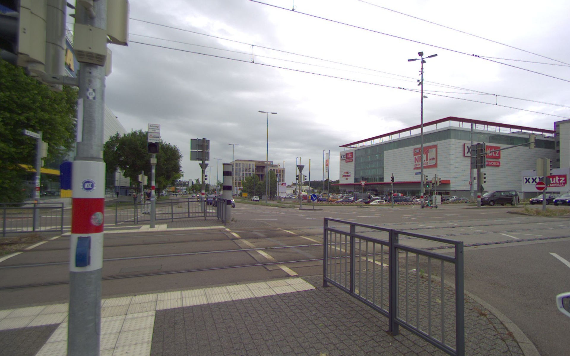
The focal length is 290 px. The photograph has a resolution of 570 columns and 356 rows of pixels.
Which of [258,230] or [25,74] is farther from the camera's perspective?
[258,230]

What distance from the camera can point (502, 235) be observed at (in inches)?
342

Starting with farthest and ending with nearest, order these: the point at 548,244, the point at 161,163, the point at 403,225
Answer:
1. the point at 161,163
2. the point at 403,225
3. the point at 548,244

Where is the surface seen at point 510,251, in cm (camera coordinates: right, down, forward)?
(502, 155, 658)

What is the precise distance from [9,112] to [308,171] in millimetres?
51743

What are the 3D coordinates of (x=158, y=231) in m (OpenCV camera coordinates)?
(-4.11, 1.59, 9.38)

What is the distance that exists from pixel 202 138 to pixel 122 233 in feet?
58.6

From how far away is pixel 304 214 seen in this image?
54.7 feet

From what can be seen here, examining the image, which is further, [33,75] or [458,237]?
[458,237]

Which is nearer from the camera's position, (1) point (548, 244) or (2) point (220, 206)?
(1) point (548, 244)

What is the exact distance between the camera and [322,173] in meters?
61.0

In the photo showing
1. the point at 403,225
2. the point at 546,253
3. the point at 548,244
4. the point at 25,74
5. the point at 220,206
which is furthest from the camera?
the point at 220,206

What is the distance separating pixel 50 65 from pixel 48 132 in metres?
30.3

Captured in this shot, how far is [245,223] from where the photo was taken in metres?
11.3

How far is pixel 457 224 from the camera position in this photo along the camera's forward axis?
11442 mm

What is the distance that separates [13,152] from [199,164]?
581 inches

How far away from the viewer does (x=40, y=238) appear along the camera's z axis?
795cm

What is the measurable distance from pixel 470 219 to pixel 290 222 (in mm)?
8123

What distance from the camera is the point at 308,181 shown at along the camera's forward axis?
221 feet

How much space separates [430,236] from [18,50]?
9175mm

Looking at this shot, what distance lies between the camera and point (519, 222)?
470 inches

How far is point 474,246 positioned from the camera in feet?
22.9

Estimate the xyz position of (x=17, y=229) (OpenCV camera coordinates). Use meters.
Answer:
(-8.87, 1.58, 9.63)
